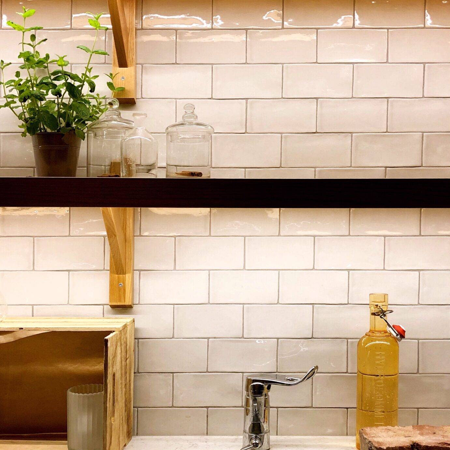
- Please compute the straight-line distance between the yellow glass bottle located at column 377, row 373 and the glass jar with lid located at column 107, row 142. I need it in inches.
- It's about 26.8 inches.
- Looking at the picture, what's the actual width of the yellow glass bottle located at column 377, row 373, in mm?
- 78 millimetres or so.
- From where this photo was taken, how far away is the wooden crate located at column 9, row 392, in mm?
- Looks like 1680 millimetres.
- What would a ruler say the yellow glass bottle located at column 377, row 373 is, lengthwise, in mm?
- It's about 302 millimetres long.
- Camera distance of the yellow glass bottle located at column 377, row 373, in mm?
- Close to 1604 millimetres.
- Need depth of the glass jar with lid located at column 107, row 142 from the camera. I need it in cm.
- Close to 152.0 centimetres.
